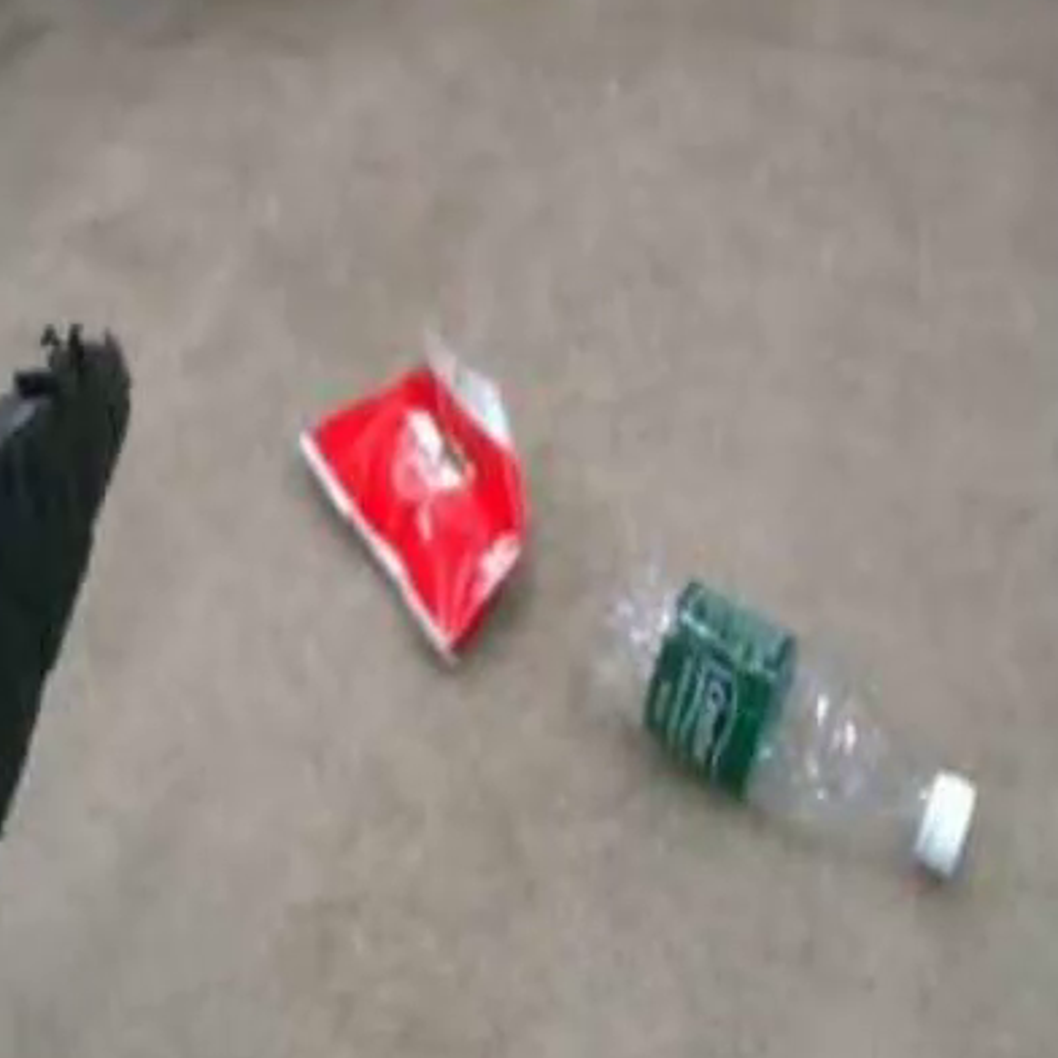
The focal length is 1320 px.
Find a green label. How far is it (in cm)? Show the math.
Position in the image: (716, 689)
Edge pixels: (656, 662), (777, 716)
Span in the image = √((777 − 656)² + (716 − 662)²) = 133 px
True span ≈ 5.7 cm
Distance = focal length × true span / span in the image = 1320 × 5.7 / 133 = 56.6 cm
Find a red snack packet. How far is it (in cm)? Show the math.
Position in the image: (419, 465)
Edge pixels: (371, 549), (514, 451)
Span in the image = √((514 − 371)² + (549 − 451)²) = 173 px
True span ≈ 8.7 cm
Distance = focal length × true span / span in the image = 1320 × 8.7 / 173 = 66.4 cm
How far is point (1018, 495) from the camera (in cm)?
78.2
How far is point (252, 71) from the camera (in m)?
1.159
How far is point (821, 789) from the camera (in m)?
0.596
